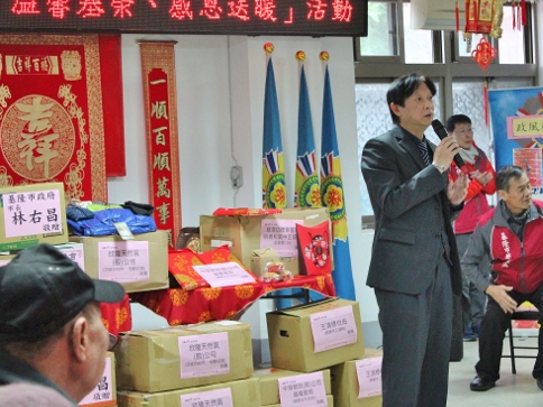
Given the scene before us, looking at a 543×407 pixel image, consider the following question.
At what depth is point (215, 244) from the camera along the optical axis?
5.37 meters

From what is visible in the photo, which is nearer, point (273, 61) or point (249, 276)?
point (249, 276)

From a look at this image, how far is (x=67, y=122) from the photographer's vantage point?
611 cm

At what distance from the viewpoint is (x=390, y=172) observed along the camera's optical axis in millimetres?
3854

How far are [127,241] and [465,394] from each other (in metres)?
1.93

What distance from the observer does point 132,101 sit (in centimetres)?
641

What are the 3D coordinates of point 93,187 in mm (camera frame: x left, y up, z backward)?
(1025, 90, -6207)

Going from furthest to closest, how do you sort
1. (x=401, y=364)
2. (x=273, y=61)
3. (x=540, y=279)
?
1. (x=273, y=61)
2. (x=540, y=279)
3. (x=401, y=364)

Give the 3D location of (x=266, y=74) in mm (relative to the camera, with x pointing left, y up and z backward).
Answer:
(31, 798, -6664)

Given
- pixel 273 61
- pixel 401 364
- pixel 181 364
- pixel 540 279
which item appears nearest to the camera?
pixel 401 364

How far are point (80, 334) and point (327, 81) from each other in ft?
17.3

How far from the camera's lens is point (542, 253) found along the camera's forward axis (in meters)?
5.58

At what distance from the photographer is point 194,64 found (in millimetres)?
6660

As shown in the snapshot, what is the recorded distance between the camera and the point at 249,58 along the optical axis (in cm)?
663

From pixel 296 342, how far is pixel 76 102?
2082 millimetres

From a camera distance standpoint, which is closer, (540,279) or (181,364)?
(181,364)

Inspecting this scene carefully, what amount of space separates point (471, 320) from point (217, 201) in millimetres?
1855

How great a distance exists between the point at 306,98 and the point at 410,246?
3077 mm

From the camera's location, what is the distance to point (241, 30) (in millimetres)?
6114

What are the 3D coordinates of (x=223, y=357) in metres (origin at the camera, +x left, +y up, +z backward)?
(0.21, -0.68, -4.74)

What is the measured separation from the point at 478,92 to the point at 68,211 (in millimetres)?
4340

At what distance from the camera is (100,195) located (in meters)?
6.23

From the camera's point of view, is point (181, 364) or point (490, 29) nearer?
point (181, 364)
